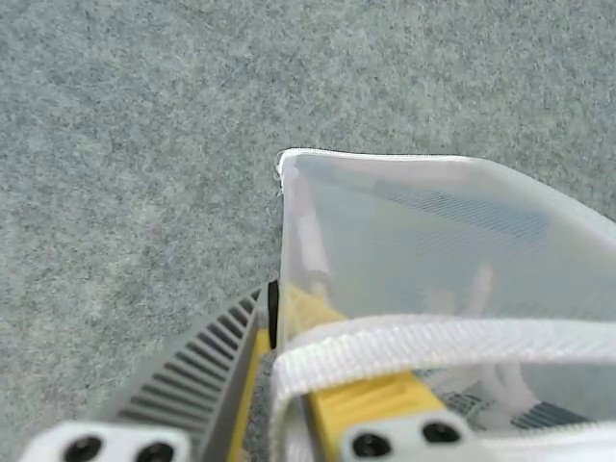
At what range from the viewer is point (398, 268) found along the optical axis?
203 mm

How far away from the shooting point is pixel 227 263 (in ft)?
0.860

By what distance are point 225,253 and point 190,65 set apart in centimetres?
11.4

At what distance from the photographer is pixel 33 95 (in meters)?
0.241

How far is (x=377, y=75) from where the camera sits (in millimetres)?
287

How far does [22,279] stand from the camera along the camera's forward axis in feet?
0.779

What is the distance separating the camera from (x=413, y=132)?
0.292 metres

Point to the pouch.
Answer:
[434,241]

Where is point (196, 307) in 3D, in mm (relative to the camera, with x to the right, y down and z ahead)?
(-65, 45, 257)

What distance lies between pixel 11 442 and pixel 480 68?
1.211ft

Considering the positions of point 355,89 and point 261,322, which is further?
point 355,89

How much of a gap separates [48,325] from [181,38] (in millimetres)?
181

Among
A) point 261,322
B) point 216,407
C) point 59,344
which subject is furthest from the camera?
point 59,344

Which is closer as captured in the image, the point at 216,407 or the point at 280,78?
the point at 216,407

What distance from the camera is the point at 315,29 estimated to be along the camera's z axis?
27.9cm

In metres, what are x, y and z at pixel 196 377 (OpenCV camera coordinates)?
(-0.018, 0.024, 0.071)

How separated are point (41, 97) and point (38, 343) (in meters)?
0.135

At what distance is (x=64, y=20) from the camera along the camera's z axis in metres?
0.245
